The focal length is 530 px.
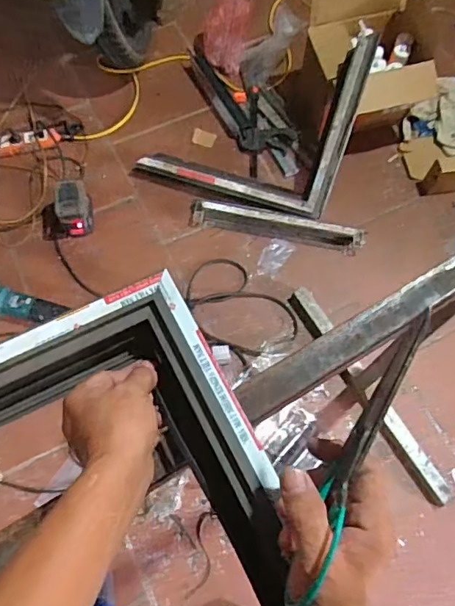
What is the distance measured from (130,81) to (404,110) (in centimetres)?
87.4

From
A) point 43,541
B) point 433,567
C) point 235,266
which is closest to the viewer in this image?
point 43,541

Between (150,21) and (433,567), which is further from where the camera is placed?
(150,21)

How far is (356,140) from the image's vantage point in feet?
5.30

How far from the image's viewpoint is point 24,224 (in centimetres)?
152.4

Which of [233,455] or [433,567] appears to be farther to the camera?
[433,567]

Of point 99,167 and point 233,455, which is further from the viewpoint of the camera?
point 99,167

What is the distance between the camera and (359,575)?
32.5 centimetres

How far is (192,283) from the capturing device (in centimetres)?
145.5

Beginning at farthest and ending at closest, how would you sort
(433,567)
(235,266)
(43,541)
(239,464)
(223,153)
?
1. (223,153)
2. (235,266)
3. (433,567)
4. (239,464)
5. (43,541)

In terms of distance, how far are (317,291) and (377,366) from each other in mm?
326

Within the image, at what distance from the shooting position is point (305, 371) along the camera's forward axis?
20.61 inches

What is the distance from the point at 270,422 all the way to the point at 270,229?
0.55 metres

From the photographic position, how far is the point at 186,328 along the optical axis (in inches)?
18.77

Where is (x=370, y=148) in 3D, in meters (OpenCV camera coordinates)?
(0.441, -0.477, 1.623)

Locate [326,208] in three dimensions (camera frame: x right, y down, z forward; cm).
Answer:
(29.0, -27.7, 153.4)

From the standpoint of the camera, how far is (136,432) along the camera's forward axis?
1.333 feet

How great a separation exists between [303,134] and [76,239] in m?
0.76

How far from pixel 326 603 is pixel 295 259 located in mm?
1244

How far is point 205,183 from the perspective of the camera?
1538 millimetres

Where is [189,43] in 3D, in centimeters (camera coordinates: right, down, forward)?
(-13.4, -90.9, 185.1)

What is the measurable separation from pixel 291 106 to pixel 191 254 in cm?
59.4

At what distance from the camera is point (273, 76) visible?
170.2 centimetres
